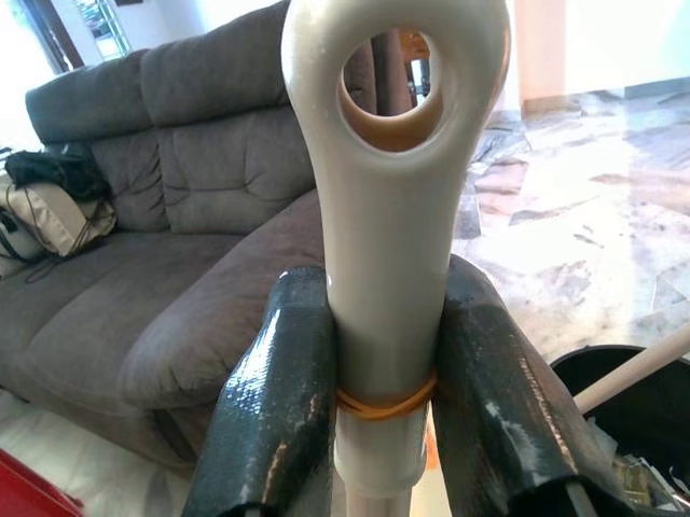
the spot at column 88, row 351 camera depth (cm): 90.7
broom handle (x, y): column 394, row 215
